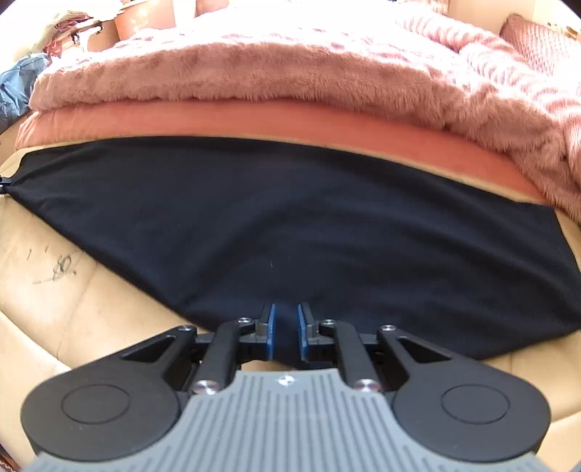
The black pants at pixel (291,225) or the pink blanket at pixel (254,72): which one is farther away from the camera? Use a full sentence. Of the black pants at pixel (291,225) and the pink blanket at pixel (254,72), the one farther from the camera is the pink blanket.
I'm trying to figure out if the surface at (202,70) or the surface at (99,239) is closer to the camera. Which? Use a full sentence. Between the surface at (202,70) and the surface at (99,239), the one more in the foreground is the surface at (99,239).
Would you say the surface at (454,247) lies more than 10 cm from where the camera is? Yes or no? yes
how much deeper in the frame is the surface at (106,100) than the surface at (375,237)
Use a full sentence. The distance from the camera to the surface at (106,100) exceeds that to the surface at (375,237) by 16.3 cm.
